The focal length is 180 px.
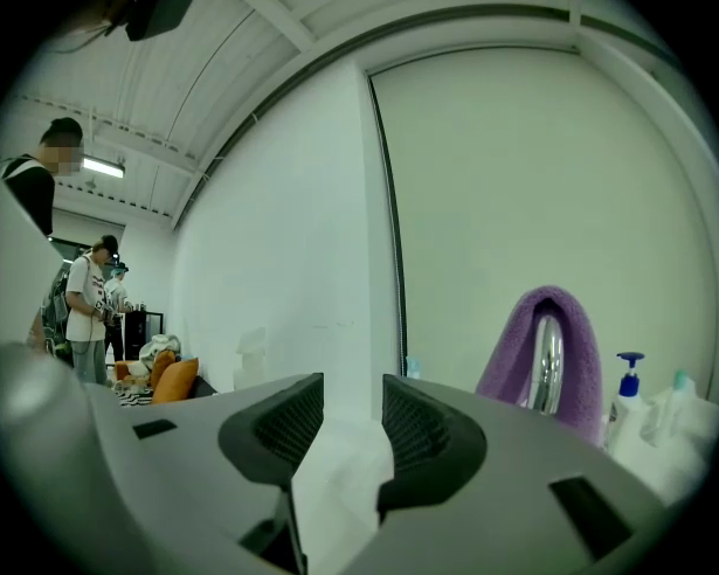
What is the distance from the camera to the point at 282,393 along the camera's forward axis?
0.240 feet

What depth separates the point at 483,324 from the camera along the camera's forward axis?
380 millimetres

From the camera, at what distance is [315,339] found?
0.397 m

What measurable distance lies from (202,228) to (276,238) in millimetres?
1305

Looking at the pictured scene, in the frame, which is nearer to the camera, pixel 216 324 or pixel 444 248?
pixel 444 248

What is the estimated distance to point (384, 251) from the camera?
0.438m

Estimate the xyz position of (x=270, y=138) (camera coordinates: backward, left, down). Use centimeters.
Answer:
(-77.9, 51.3, -87.4)

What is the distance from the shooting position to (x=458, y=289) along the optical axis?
0.419 meters

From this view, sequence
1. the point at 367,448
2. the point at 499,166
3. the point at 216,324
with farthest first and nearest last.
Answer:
the point at 216,324, the point at 499,166, the point at 367,448

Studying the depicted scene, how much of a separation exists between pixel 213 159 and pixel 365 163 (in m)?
2.124

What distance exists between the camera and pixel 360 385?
1.072 ft

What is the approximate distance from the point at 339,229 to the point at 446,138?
0.523 meters

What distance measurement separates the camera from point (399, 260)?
50.7 cm

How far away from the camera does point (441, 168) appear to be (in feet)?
1.554

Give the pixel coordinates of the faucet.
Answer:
(547, 362)

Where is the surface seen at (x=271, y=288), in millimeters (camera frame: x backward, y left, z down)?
(-508, 270, 2)

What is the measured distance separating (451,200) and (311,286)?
46.4cm
